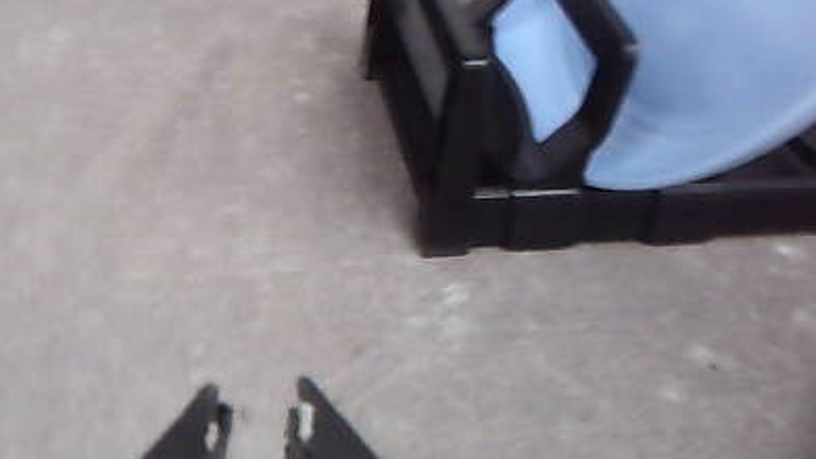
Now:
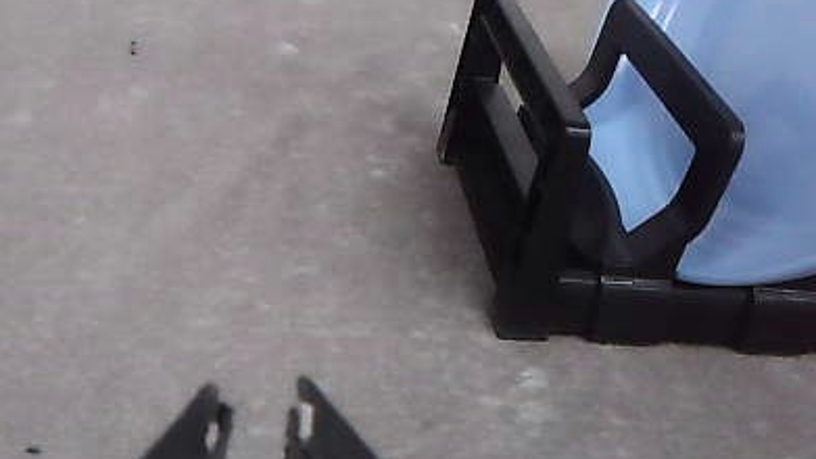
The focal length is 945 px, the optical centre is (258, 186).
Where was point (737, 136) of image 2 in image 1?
[631, 48]
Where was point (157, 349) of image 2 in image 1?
[97, 306]
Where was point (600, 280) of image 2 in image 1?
[512, 194]
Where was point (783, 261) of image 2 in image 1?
[678, 166]
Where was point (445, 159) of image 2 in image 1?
[368, 75]
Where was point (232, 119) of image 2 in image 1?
[155, 54]
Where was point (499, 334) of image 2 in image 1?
[423, 253]
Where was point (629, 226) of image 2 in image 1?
[539, 137]
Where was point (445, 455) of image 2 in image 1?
[374, 379]
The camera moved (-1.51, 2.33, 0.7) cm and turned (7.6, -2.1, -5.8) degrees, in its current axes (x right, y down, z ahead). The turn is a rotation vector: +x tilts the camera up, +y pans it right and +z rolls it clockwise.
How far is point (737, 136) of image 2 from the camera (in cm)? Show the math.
Same point in image 1: (631, 48)
Lens distortion: small
Corrected for the turn = (631, 48) rotated by (-7.6, 2.1, 5.8) degrees = (674, 213)
Disparity in y = 213 - 136 = 77 px
Pixels from centre = 213 - 186 = 27 px
Depth = (focal length × move down - pixels from centre × move ahead) / disparity = (945 × 2.33 - 27 × 0.7) / 77 = (2201.85 - 18.9) / 77 = 2182.95 / 77 = 28.3 cm
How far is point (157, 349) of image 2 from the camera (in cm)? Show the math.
Same point in image 1: (97, 306)
Lens distortion: small
Corrected for the turn = (97, 306) rotated by (-7.6, 2.1, 5.8) degrees = (111, 419)
Disparity in y = 419 - 349 = 70 px
Pixels from centre = 419 - 186 = 233 px
Depth = (focal length × move down - pixels from centre × move ahead) / disparity = (945 × 2.33 - 233 × 0.7) / 70 = (2201.85 - 163.1) / 70 = 2038.75 / 70 = 29.1 cm
